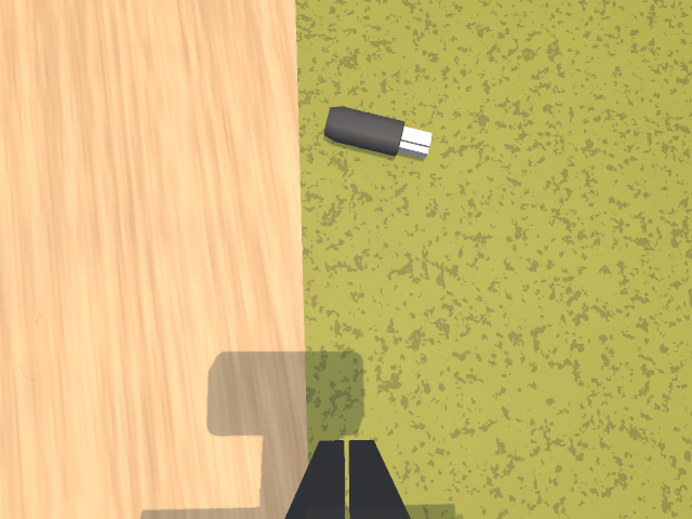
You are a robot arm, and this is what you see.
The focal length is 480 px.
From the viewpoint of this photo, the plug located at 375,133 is 24.1 centimeters away.
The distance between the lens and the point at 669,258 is 25.0 centimeters.
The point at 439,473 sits 22.5 centimeters from the camera.
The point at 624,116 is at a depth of 26.4 centimeters.
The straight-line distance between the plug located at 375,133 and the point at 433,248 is 6.4 centimeters.
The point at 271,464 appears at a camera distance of 22.4 centimeters.
